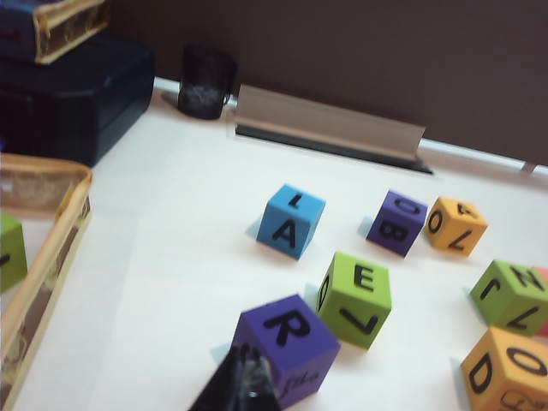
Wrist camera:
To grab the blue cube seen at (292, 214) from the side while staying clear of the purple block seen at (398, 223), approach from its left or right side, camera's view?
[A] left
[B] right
[A]
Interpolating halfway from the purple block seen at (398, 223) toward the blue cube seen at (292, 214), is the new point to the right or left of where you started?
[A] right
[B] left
[B]
